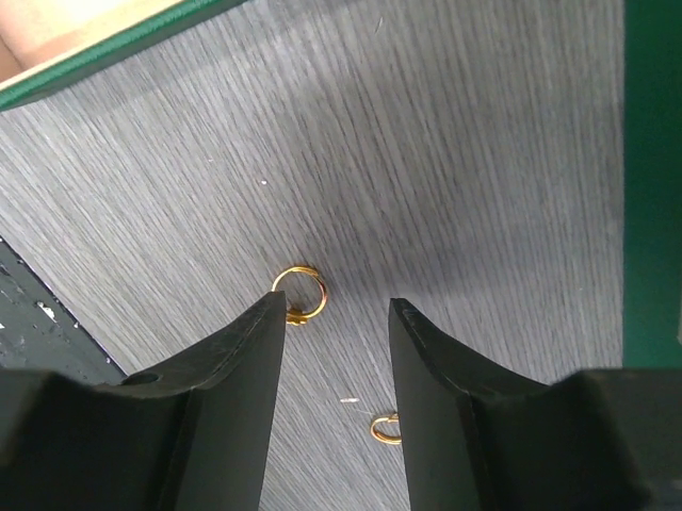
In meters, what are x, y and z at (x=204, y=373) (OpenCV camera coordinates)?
(-0.026, 0.022, 0.077)

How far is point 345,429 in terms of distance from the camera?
20.6cm

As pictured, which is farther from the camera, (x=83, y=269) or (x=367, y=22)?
(x=83, y=269)

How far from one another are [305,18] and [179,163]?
0.061 meters

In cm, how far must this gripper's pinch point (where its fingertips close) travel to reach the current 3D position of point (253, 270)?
3.5

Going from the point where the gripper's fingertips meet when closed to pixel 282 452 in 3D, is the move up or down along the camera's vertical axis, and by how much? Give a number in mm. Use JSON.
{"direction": "down", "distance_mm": 87}

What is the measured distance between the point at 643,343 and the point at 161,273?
0.591 feet

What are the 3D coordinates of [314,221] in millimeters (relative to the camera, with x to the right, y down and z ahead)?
(-10, -12, 146)

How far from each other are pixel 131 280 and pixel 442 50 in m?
0.140

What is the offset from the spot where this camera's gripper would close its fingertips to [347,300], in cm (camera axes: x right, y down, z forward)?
(0.5, 0.0, 1.4)

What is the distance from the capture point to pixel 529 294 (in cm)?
15.6

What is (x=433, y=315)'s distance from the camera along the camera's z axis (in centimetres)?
16.5

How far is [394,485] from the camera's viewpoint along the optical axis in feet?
0.752

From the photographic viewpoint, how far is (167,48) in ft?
0.392

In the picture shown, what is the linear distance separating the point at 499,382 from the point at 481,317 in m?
0.095

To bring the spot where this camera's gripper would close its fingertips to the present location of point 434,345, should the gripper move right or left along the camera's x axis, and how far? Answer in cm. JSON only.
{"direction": "right", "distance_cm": 2.4}

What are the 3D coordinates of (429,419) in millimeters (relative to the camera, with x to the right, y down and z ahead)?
(17, 31, 79)

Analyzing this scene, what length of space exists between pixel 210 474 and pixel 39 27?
12.6cm

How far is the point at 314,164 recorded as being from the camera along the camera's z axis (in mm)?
135

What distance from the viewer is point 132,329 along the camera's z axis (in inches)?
7.08

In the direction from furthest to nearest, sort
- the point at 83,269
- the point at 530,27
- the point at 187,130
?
the point at 83,269 > the point at 187,130 > the point at 530,27

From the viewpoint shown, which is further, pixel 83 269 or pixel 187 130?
pixel 83 269

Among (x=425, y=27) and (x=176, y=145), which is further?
(x=176, y=145)

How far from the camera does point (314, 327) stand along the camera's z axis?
0.172 meters

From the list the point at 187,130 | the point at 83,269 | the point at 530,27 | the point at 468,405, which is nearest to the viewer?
the point at 468,405

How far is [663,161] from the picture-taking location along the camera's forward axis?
0.107 m

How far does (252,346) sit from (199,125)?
76mm
